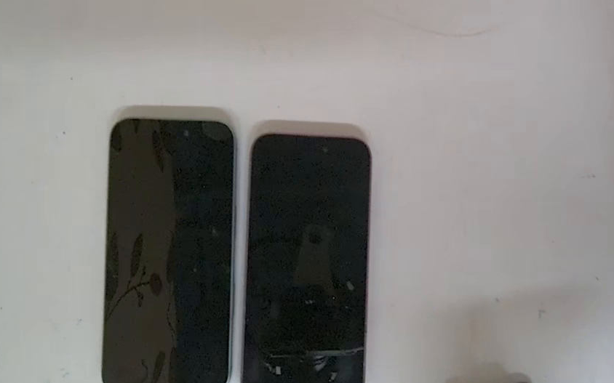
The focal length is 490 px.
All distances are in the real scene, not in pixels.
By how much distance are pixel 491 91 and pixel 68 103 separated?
25.5cm

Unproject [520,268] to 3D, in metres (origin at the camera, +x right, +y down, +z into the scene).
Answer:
(0.133, 0.045, 0.288)

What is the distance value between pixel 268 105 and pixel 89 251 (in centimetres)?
13.1

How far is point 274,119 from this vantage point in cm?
30.0

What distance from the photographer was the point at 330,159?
29.1cm

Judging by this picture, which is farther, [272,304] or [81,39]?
[81,39]

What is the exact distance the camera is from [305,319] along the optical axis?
28.1cm

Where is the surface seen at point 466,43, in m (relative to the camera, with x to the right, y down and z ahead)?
(0.102, -0.087, 0.304)

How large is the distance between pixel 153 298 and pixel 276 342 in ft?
0.24

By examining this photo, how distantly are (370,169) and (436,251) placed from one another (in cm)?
6.2

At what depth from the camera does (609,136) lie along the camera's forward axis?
0.973 feet

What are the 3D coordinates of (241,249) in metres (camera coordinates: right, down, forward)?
(-0.037, 0.033, 0.292)

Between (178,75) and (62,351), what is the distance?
16.3 centimetres

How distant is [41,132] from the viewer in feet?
0.98

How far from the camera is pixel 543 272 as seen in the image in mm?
288

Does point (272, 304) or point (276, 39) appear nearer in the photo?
point (272, 304)

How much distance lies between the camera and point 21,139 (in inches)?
11.80

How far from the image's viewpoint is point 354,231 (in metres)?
0.29

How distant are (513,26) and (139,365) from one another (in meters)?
0.30

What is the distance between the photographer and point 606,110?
0.979ft
